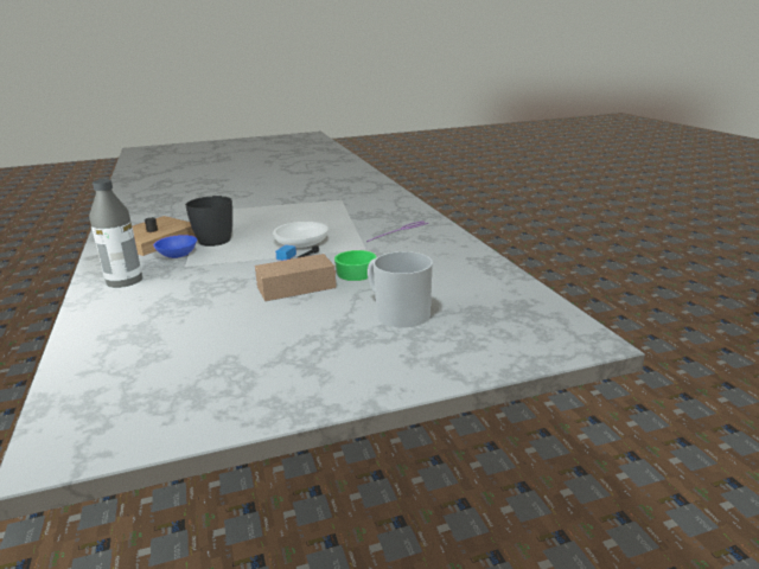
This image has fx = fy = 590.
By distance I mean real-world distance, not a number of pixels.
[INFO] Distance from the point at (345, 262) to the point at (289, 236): 21.1 centimetres
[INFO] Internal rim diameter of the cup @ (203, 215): 8.9 centimetres
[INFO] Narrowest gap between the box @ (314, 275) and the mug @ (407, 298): 7.8 centimetres
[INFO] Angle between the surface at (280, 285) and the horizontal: 90 deg
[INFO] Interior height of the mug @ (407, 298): 8.1 centimetres
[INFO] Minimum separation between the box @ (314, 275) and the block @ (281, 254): 9.7 centimetres
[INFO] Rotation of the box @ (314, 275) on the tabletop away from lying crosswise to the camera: 22 deg
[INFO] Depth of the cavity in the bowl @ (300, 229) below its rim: 2.5 centimetres
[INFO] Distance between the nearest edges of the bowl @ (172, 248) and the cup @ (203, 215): 1.2 centimetres
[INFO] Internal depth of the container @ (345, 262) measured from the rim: 2.7 centimetres
